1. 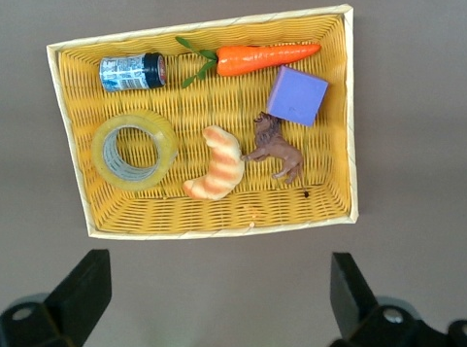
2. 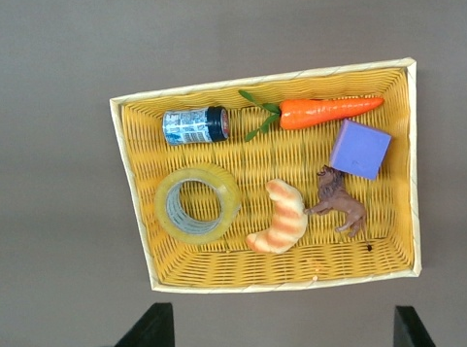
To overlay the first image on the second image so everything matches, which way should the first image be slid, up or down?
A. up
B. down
B. down
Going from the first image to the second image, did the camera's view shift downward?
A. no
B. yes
A. no
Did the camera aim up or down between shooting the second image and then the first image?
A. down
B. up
A. down
